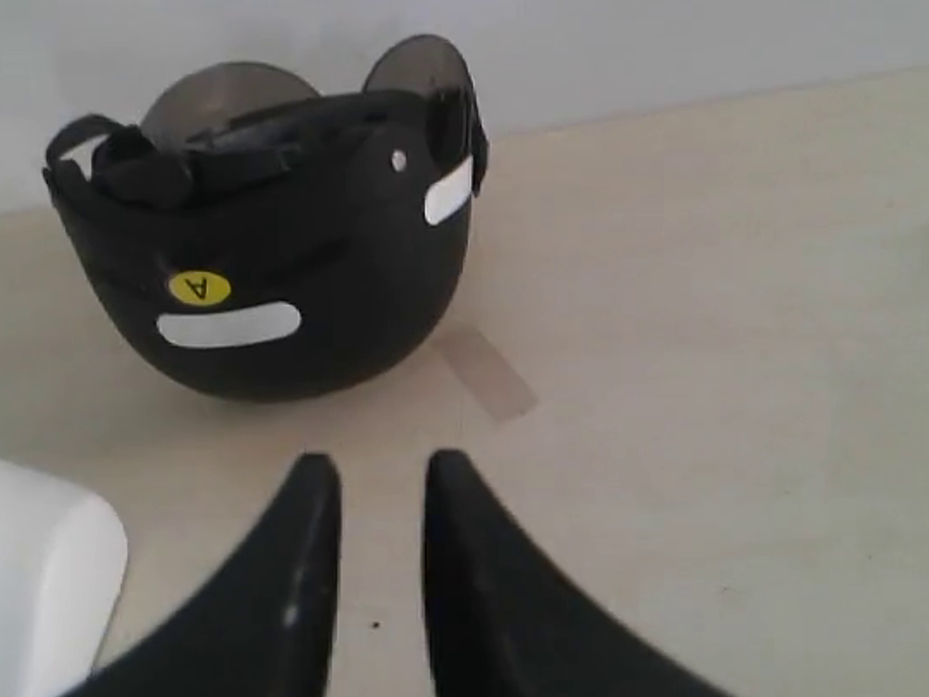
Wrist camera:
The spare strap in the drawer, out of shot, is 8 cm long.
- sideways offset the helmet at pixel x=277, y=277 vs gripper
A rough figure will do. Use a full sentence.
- Measured left/right from the fingertips, the helmet at pixel x=277, y=277 sits 43mm to the left.
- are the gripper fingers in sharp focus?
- no, they're blurry
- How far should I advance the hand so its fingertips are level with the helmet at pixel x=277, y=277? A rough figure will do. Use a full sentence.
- The gripper's remaining advance to be level with the helmet at pixel x=277, y=277 is 239mm.
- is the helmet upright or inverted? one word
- Inverted
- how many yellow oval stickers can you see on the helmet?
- just one
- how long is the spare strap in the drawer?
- The spare strap is 8 cm long.
